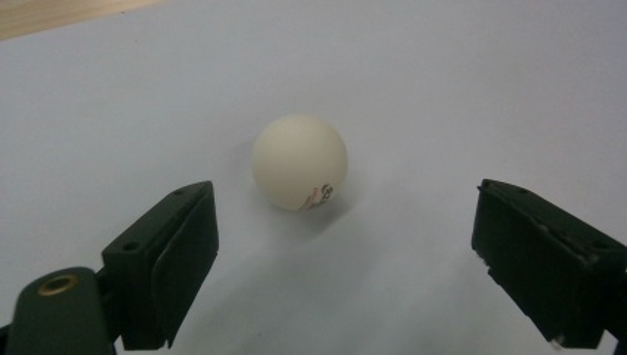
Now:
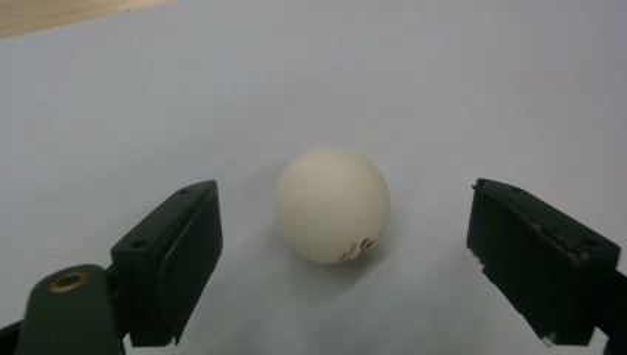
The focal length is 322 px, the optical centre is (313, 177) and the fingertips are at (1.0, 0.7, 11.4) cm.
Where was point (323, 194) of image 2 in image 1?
[290, 149]
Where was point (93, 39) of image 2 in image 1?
[91, 38]
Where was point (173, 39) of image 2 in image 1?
[167, 37]
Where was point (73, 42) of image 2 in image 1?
[72, 41]
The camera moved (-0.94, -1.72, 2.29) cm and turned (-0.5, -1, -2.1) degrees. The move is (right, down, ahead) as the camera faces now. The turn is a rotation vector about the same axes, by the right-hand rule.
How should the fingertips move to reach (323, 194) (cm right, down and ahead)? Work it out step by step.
Match in image 1: (290, 149)
Lens distortion: small
With the camera's turn undone = (290, 149) rotated by (0.5, 1, 2.1) degrees = (297, 145)
Disparity in y = 145 - 194 = -49 px
Pixels from centre = 145 - 177 = -32 px
Depth = (focal length * move down - pixels from centre * move ahead) / disparity = (322 * (-1.72) - (-32) * 2.29) / (-49) = (-553.84 - (-73.28)) / (-49) = -480.56 / (-49) = 9.8 cm
Right of the camera = (x - centre x) * depth / focal length = (323 - 313) * 9.8 / 322 = 0.3 cm
Down from the camera = (y - centre y) * depth / focal length = (194 - 177) * 9.8 / 322 = 0.5 cm
From the fingertips = (right, down, depth) - fingertips = (0.3, 0.5, 9.8) - (1.0, 0.7, 11.4) = (-0.7, -0.2, -1.6) cm
Would the fingertips close on that exact spot? yes
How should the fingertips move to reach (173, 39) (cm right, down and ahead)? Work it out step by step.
Match in image 1: (167, 37)
Lens distortion: small
With the camera's turn undone = (167, 37) rotated by (0.5, 1, 2.1) degrees = (178, 30)
Disparity in y = 30 - 39 = -9 px, too small to triangulate
Depth by eye ≈ 18.5 cm
Right of the camera = (x - centre x) * depth / focal length = (173 - 313) * 18.5 / 322 = -8.0 cm
Down from the camera = (y - centre y) * depth / focal length = (39 - 177) * 18.5 / 322 = -7.9 cm
From the fingertips = (right, down, depth) - fingertips = (-8.0, -7.9, 18.5) - (1.0, 0.7, 11.4) = (-9.0, -8.6, 7.1) cm
Would the fingertips close on that exact spot? no
